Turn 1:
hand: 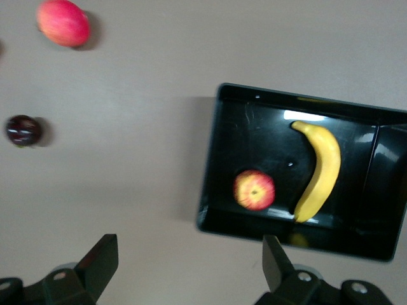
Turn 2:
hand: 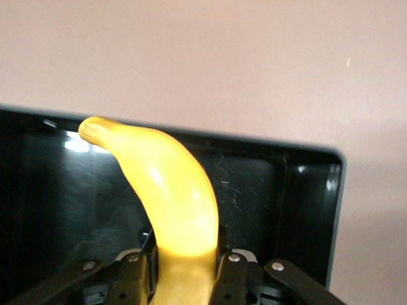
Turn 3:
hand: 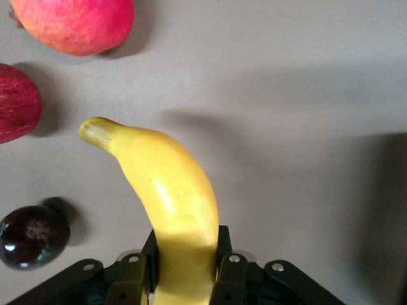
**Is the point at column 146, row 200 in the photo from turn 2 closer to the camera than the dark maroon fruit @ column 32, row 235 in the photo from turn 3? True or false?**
True.

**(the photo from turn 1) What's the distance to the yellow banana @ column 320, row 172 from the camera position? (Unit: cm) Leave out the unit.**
43.9

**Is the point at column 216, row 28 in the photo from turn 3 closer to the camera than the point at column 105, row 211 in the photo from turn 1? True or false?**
True.

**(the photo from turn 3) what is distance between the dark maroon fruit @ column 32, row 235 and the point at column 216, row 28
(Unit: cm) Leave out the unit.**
24.1

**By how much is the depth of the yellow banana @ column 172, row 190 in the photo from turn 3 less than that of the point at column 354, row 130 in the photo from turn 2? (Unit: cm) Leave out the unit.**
16.2

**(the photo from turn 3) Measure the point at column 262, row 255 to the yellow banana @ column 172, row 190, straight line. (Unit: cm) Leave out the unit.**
17.5

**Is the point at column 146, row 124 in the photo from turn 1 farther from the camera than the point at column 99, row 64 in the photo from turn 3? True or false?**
True.

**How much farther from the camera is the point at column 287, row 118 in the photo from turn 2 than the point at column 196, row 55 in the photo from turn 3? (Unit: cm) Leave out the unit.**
7.0

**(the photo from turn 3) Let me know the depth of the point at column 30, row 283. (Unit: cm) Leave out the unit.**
29.4

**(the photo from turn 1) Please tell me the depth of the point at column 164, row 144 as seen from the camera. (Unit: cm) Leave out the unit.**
48.8

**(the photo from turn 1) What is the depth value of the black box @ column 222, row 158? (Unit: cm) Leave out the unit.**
48.4

